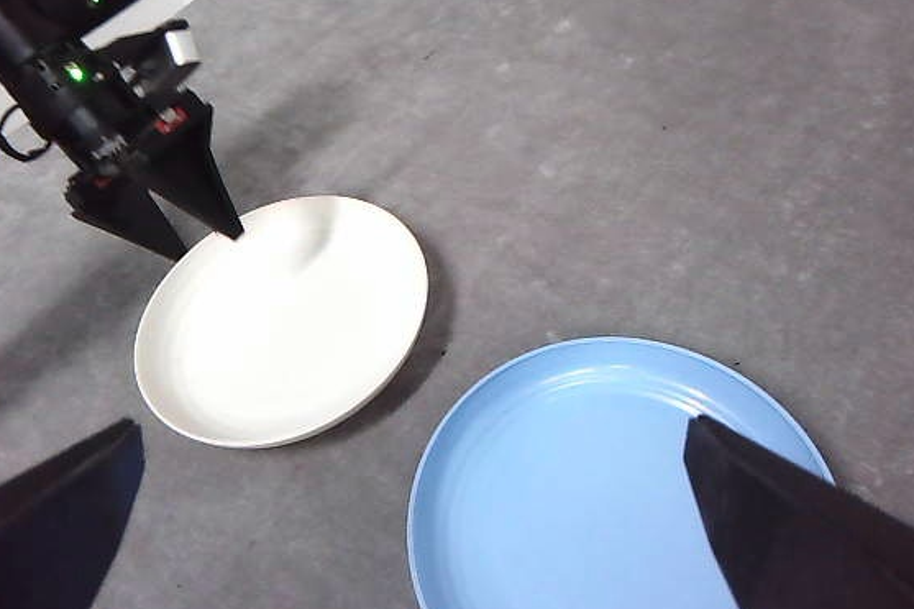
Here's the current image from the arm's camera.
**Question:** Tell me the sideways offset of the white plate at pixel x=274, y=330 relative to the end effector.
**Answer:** left 0.092 m

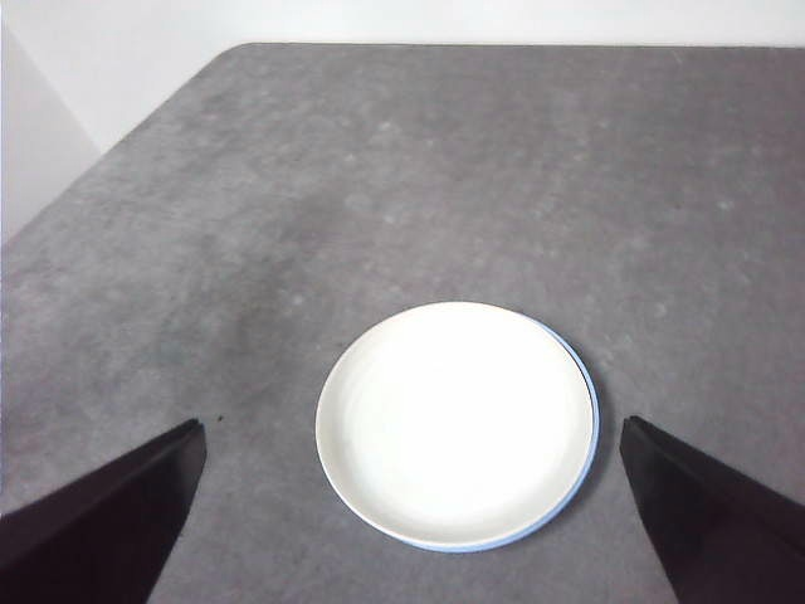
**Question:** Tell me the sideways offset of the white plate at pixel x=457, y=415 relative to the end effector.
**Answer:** right 0.035 m

